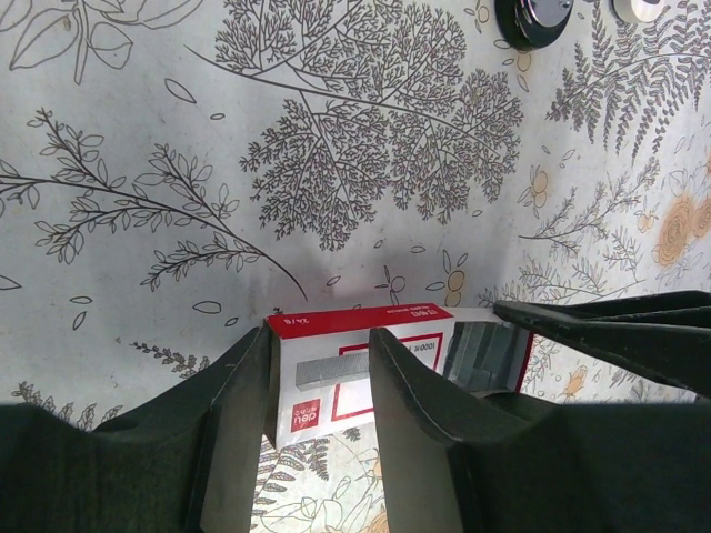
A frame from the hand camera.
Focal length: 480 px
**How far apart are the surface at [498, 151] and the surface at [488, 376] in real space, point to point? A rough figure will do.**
9 cm

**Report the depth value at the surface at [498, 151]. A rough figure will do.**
19 cm

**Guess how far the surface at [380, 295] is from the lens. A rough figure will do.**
18 cm

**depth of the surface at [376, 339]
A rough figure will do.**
13 cm

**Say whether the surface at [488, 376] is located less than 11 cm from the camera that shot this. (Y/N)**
N

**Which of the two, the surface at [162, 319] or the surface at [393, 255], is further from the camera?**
The surface at [393, 255]

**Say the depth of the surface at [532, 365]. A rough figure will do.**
25 cm

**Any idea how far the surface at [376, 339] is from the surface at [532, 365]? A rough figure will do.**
15 cm

